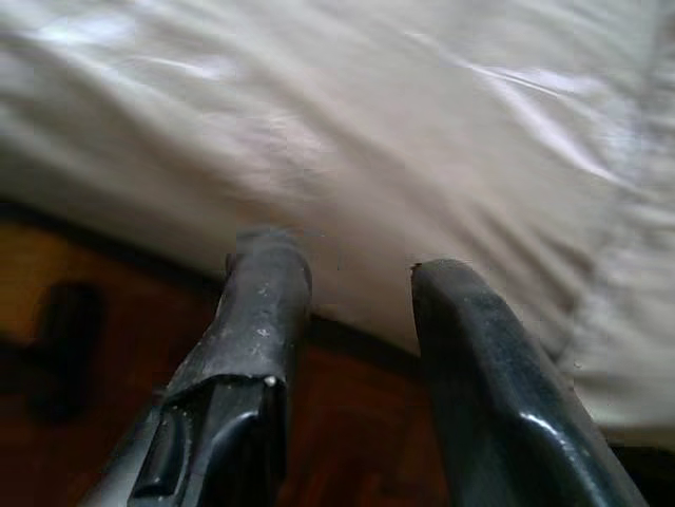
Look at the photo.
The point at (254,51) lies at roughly 25.4 cm from the camera.
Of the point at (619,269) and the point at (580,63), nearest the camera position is the point at (619,269).
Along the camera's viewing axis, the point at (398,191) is 26.2 cm out.
